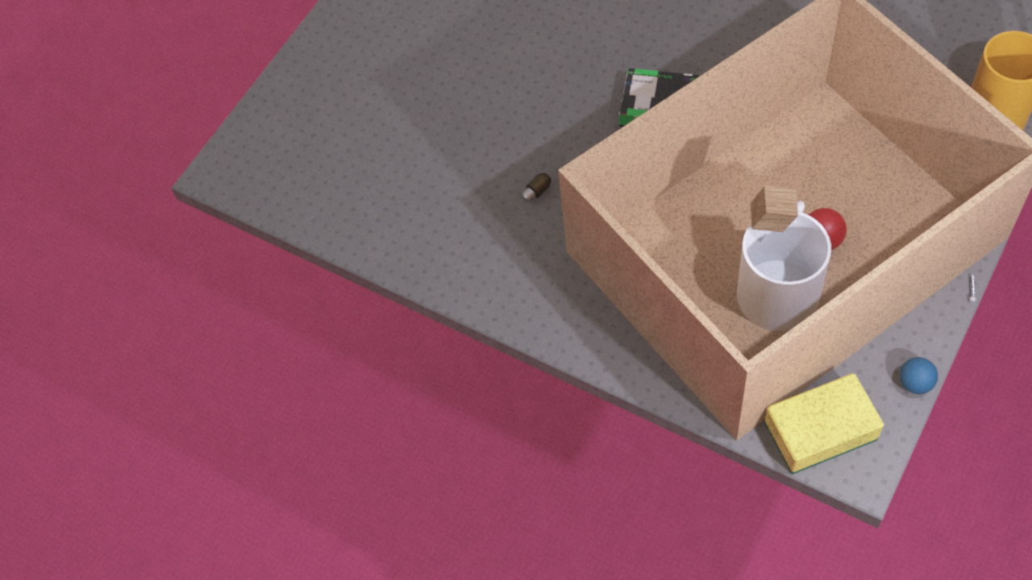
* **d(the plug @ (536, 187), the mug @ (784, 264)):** 0.3 m
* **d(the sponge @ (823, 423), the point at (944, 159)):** 0.4 m
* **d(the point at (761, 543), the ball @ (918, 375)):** 1.0 m
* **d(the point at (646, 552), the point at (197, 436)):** 0.9 m
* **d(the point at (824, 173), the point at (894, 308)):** 0.2 m
